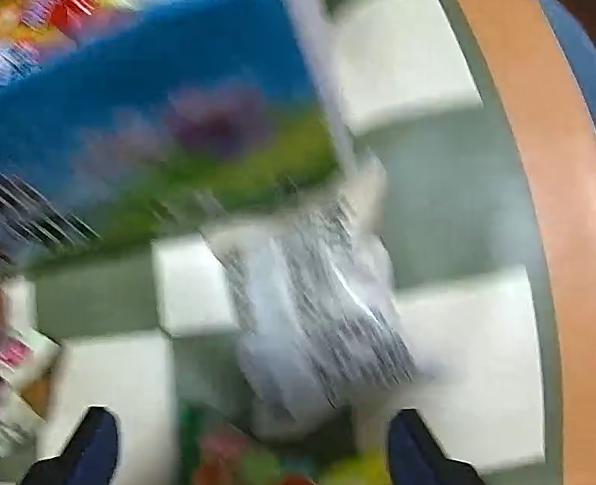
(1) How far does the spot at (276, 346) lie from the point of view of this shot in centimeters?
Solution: 17.6
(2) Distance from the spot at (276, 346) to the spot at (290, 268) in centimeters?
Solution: 3.0
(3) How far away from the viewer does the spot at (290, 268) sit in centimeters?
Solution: 18.3
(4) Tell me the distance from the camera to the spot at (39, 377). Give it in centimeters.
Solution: 20.6
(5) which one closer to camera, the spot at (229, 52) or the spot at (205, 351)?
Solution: spot at (229, 52)
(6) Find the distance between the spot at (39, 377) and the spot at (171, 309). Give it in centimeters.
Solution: 8.1
